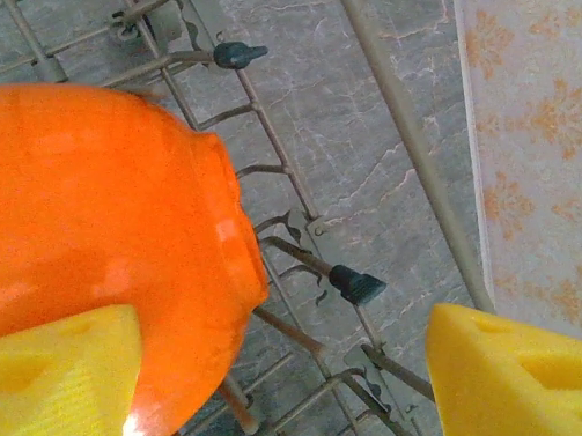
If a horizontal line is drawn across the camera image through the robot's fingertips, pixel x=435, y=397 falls below it.
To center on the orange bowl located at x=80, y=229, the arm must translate left.
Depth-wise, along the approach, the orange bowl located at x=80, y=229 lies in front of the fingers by 7 mm.
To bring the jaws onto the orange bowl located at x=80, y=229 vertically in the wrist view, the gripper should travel 19 mm up.
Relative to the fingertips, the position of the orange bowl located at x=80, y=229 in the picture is higher.
